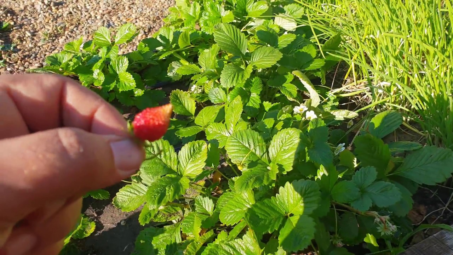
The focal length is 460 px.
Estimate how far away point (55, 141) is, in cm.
16.8
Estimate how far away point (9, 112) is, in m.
0.201
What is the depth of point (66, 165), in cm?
16.8
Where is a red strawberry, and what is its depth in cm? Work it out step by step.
Location: (152, 122)
Edges: (135, 135), (171, 108)
Apparent span = sqrt((171 - 135)^2 + (135 - 108)^2) = 45 px
Real span: about 1.8 cm
Depth = focal length * real span / apparent span = 460 * 1.8 / 45 = 18.4 cm
